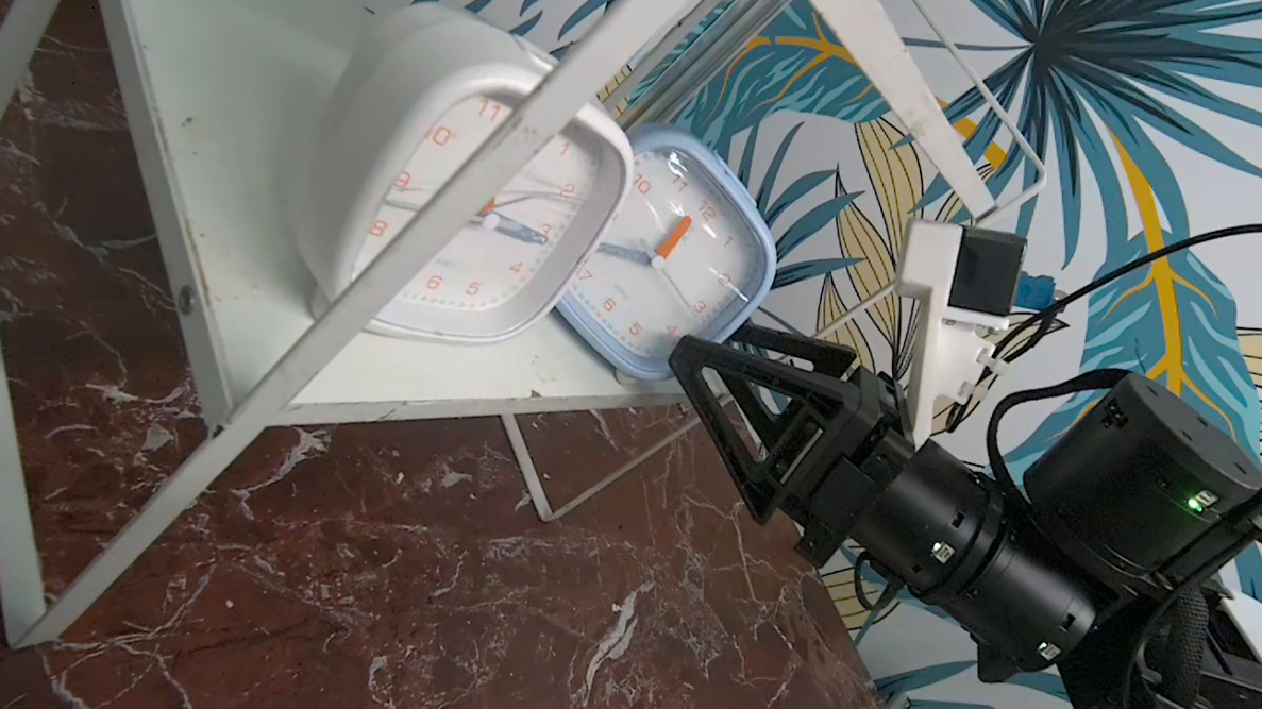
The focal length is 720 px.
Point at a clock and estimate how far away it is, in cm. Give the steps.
Pixel: (678, 269)
Edge pixels: (630, 378), (722, 162)
Apparent span = sqrt((722 - 630)**2 + (378 - 162)**2) = 235 px
Real span ~ 10.0 cm
Depth = focal length * real span / apparent span = 720 * 10.0 / 235 = 30.6 cm
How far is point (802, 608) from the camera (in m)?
0.720
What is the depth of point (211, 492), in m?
0.335
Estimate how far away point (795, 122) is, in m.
0.871
